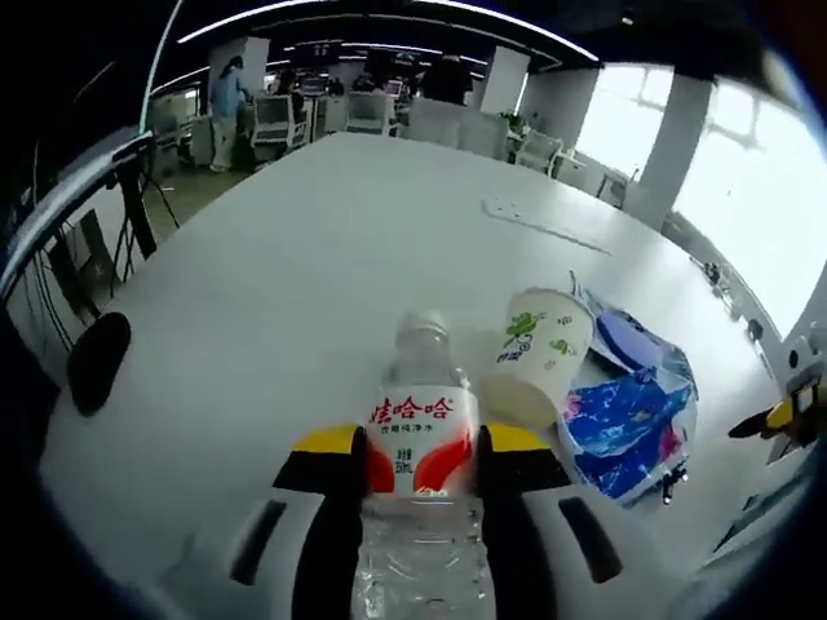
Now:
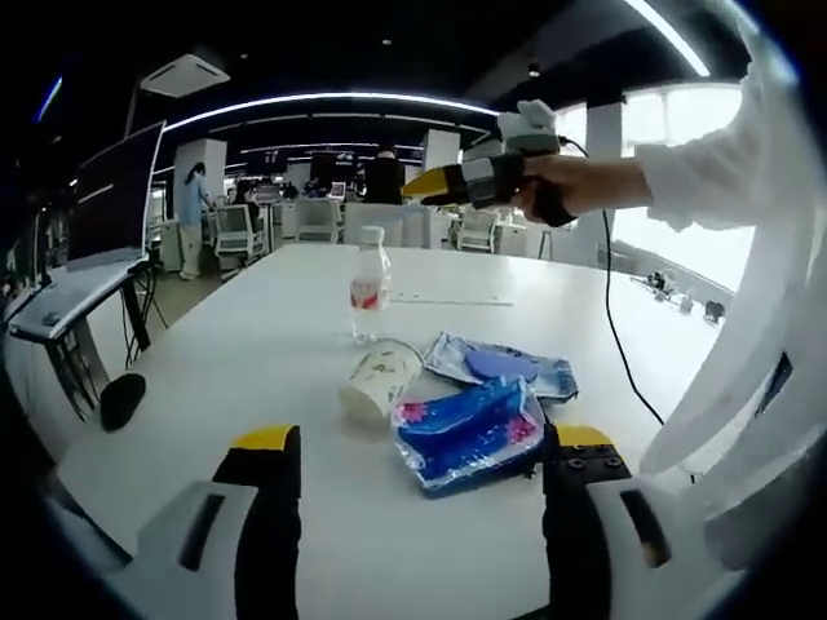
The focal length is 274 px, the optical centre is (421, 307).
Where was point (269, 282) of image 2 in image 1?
[322, 169]
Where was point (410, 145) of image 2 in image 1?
[473, 57]
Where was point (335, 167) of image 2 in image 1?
[393, 65]
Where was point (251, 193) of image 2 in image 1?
[295, 84]
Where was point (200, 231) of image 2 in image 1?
[235, 123]
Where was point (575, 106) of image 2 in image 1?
[661, 66]
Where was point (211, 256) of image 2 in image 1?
[246, 148]
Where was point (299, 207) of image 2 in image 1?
[348, 100]
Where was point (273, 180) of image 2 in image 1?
[319, 74]
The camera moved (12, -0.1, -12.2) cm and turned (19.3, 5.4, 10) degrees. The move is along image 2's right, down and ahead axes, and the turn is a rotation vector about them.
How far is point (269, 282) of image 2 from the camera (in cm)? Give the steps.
Same point in image 1: (322, 169)
Lens distortion: too large to triangulate
Estimated depth ~ 63.2 cm
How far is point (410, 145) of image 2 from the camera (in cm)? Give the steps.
Same point in image 1: (473, 57)
Lens distortion: too large to triangulate
Estimated depth ~ 531.8 cm
